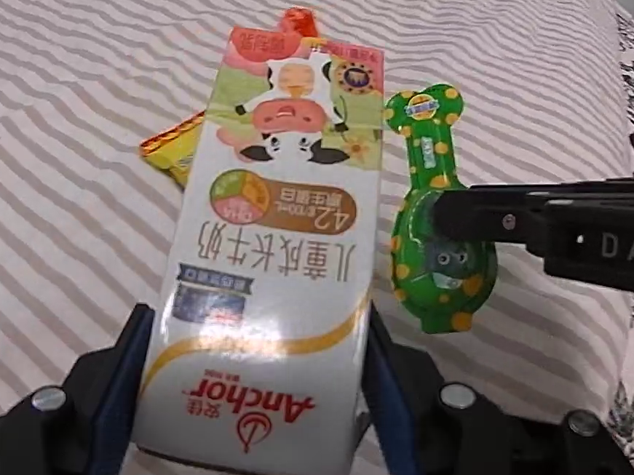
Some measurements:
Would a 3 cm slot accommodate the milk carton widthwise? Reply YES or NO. NO
